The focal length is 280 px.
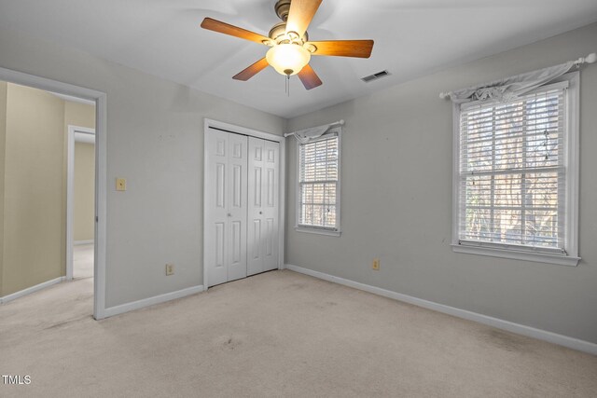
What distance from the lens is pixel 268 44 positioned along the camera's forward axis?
196 cm

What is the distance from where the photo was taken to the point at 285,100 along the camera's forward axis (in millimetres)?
3754

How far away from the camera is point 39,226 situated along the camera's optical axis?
338 cm

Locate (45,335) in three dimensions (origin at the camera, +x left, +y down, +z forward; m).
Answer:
(2.08, 1.12, 2.28)

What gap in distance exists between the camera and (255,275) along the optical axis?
4148 millimetres

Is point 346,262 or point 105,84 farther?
point 346,262

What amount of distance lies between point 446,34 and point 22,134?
4.49 meters

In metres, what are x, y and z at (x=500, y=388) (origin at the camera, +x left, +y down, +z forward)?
(-1.25, 1.17, 1.71)

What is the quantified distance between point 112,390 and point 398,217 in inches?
114

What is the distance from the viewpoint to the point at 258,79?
3.13 metres

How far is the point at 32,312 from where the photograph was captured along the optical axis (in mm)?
2703

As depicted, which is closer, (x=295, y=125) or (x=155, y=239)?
(x=155, y=239)

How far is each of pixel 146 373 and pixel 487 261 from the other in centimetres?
292

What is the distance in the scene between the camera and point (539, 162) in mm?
2332

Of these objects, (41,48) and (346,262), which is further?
(346,262)

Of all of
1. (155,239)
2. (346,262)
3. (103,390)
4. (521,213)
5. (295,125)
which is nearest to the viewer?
(103,390)

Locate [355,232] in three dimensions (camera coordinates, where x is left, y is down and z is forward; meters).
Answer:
(-0.75, 0.44, 3.61)

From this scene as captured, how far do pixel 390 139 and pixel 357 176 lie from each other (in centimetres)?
61

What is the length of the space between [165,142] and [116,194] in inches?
30.2

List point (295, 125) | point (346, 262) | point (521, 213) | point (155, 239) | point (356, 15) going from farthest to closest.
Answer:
point (295, 125) > point (346, 262) > point (155, 239) > point (521, 213) > point (356, 15)

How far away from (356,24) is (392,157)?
1.56 m

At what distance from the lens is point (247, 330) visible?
242 centimetres

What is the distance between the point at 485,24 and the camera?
2.15 metres
